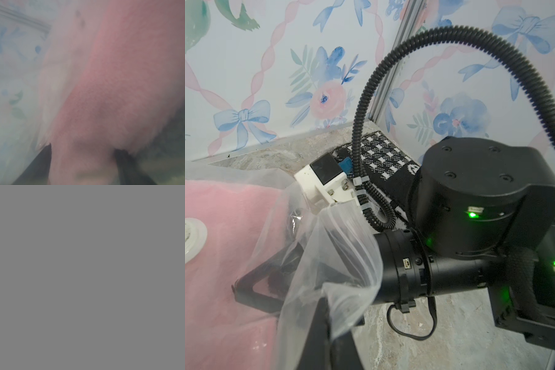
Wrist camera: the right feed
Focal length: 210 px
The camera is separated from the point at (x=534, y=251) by 0.162 m.
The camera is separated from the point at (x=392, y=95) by 0.801 m.
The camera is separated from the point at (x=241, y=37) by 0.380 m.
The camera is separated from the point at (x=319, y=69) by 0.559 m.
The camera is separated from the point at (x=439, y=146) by 0.157 m.
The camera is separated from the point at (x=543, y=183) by 0.134 m.
